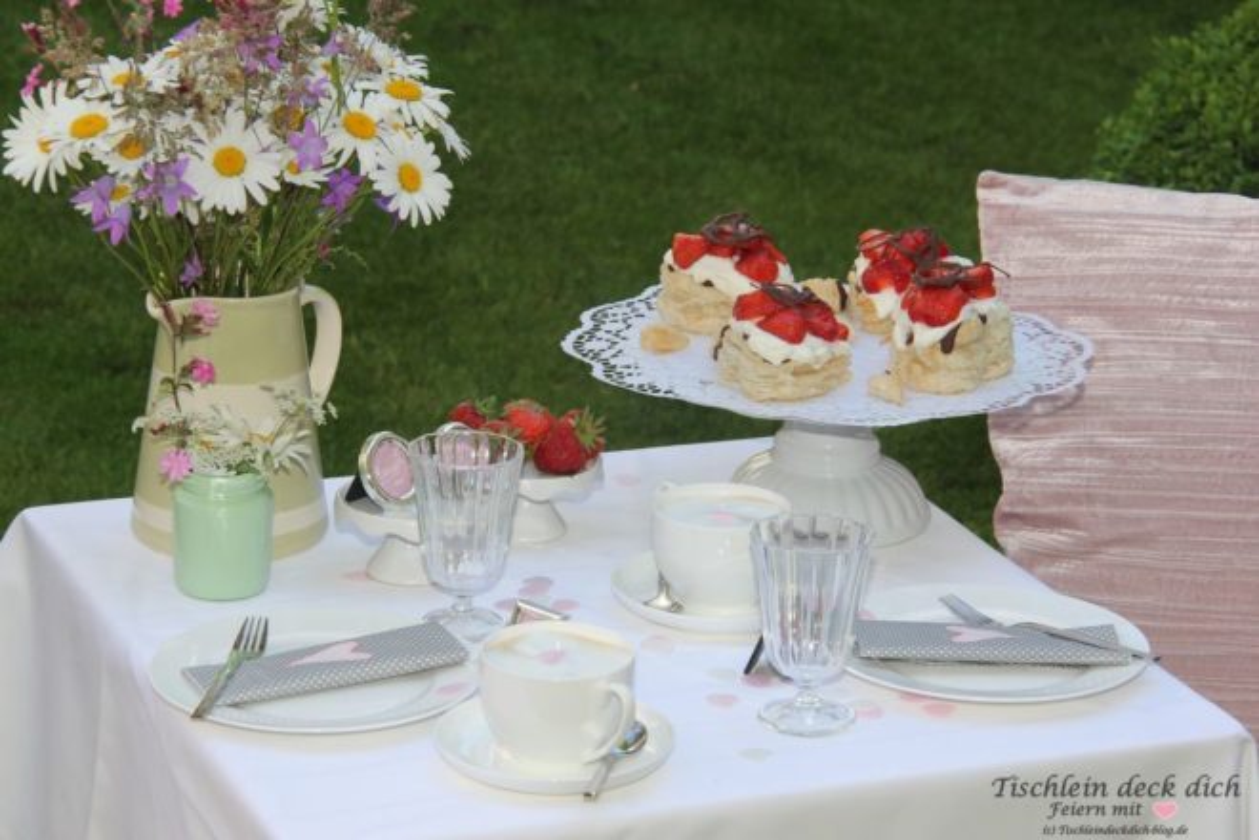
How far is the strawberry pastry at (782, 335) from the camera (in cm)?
272.5
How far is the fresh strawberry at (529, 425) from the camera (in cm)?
260.5
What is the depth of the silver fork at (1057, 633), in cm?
236.9
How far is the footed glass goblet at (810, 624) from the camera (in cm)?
209.8
